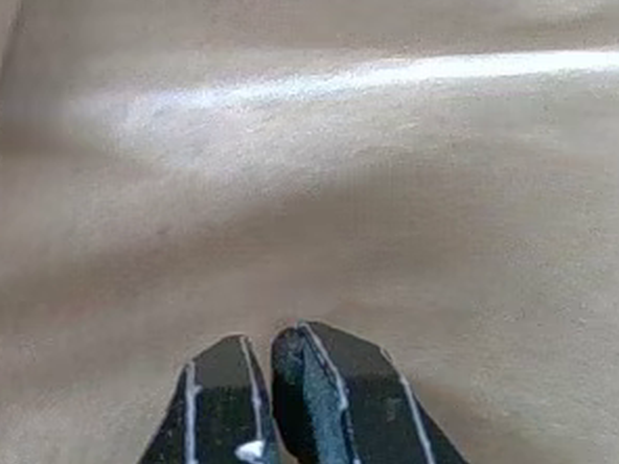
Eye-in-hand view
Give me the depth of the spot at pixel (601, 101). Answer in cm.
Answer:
13.6 cm
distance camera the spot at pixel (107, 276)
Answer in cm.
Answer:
11.9 cm
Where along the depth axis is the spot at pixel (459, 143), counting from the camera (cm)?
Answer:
13.0 cm
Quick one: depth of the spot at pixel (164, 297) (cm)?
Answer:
11.8 cm
